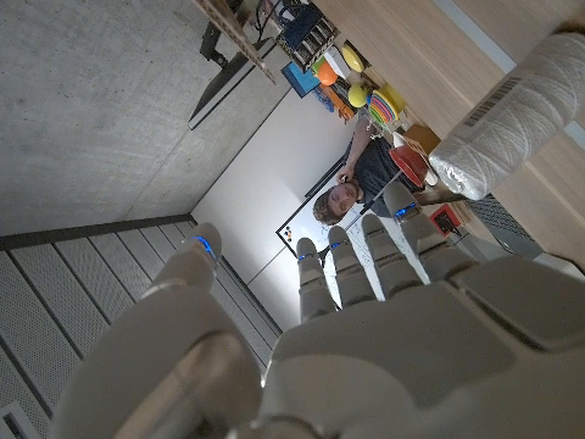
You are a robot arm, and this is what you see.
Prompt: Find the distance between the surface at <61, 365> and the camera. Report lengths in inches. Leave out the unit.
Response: 44.6

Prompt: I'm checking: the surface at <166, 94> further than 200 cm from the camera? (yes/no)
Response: no

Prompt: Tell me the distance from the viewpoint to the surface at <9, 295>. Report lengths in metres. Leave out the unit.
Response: 1.164

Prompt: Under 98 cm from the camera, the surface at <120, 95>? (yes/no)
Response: no

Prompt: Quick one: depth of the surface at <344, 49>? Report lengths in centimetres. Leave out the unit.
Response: 65.8

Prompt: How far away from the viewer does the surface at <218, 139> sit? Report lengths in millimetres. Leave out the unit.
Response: 2090

